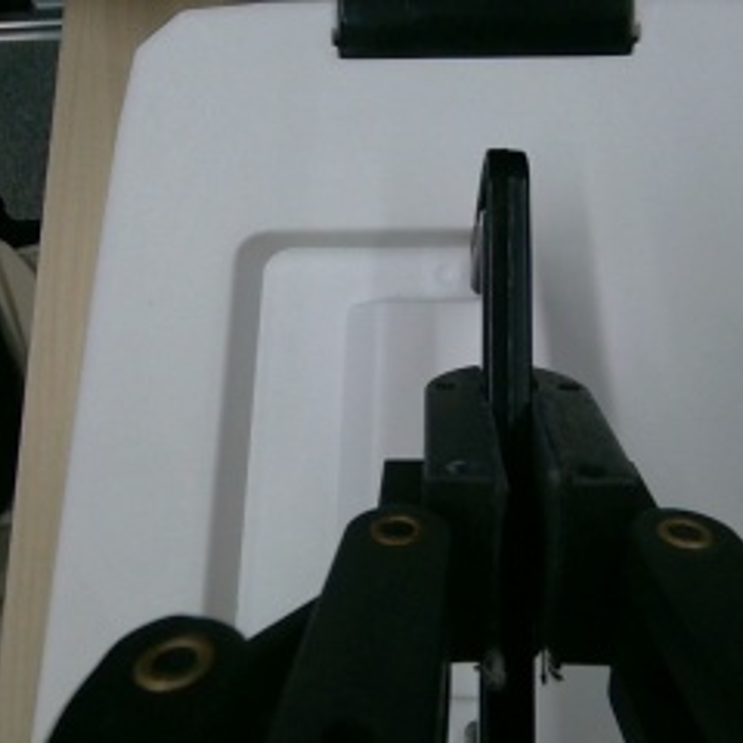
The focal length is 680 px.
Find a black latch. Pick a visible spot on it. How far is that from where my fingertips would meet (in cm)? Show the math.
Where the fingertips would meet: at (486, 410), depth ≈ 11.2 cm
Black latch: at (571, 35), depth ≈ 14.2 cm
Ahead = object depth - fingertip depth = 14.2 - 11.2 = 3.0 cm
Right of the fingertips ≈ 2.0 cm
Down from the fingertips ≈ -7.8 cm
Distance = √(ahead² + right² + down²) = √(3.0² + 2.0² + (-7.8)²) = 8.6 cm
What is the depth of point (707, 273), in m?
0.14
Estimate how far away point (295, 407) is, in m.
0.14
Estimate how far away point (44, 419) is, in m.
0.33
